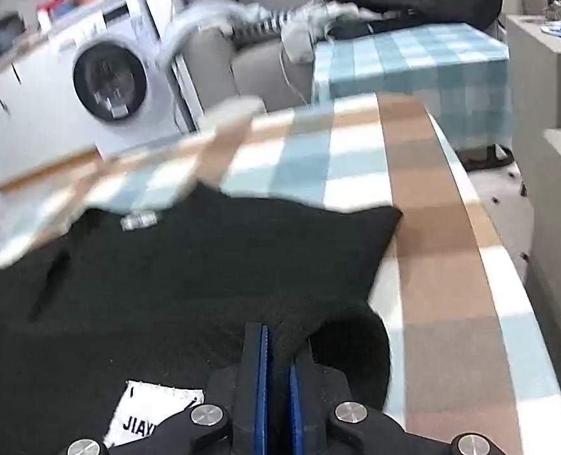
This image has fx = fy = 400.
How far is the spot at pixel 410,161 from me, looking through this camera?
a) 19 cm b) 13 cm c) 38 cm d) 27 cm
Answer: c)
How far off is the spot at pixel 425,406 from whoever took this picture?
a) 18 cm b) 29 cm
Answer: a)
Now find how far the spot at pixel 239,386 is from the spot at pixel 314,396. Round it.
Answer: 2 cm
Quick one: depth of the spot at pixel 105,78?
a) 189 cm b) 41 cm c) 88 cm
Answer: a)
Distance from the spot at pixel 425,406 to the spot at pixel 410,161?
a) 26 cm b) 40 cm c) 17 cm
Answer: a)
Which is nearer in depth, the spot at pixel 99,145 or the spot at pixel 314,396?
a) the spot at pixel 314,396 b) the spot at pixel 99,145
Answer: a)
